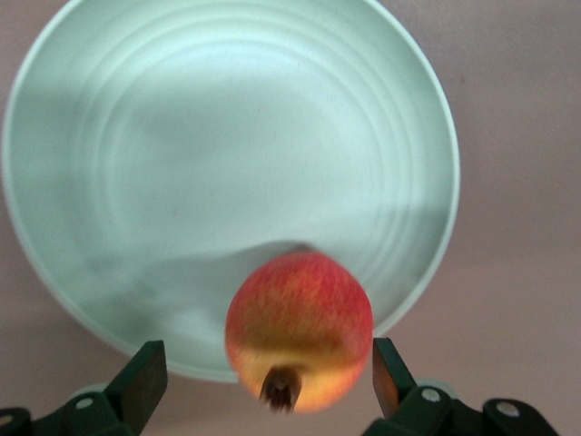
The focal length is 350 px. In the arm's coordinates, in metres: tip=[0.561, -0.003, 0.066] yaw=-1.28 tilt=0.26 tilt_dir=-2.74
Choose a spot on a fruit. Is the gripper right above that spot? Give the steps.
Fruit: at (300, 327)
Where the gripper would land: (269, 347)
Offset right in the image ≈ 0.014 m
Offset up in the image ≈ 0.015 m
Image right, in the arm's axes = (cos(yaw), sin(yaw)) = (cos(-1.28), sin(-1.28)) = (0.287, -0.958)
Image up, in the arm's axes = (-sin(yaw), cos(yaw)) = (0.958, 0.287)
Move = offset right × image right + offset up × image up = 0.014 × (0.287, -0.958) + 0.015 × (0.958, 0.287) = (0.018, -0.009) m
New position = tip + move = (0.561, -0.003) + (0.018, -0.009) = (0.579, -0.012) m
Distance to move = √(0.018² + (-0.009)²) = 0.02012 m
Lined up (within 0.02 m)? 0.02012 ≥ 0.02, so no
